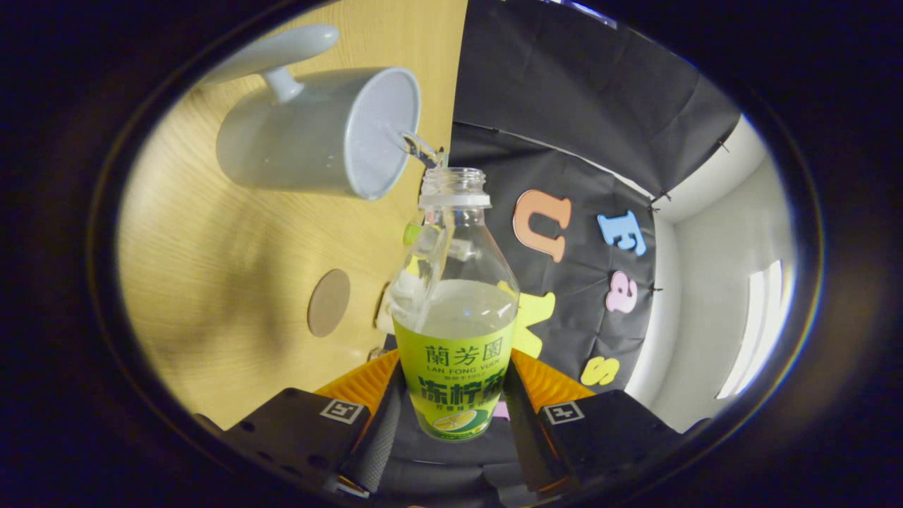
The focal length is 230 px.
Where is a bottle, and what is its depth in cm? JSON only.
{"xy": [453, 288], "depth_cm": 9.2}
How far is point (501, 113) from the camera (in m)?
0.864
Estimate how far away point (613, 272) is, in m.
0.967
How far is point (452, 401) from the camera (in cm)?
9.7
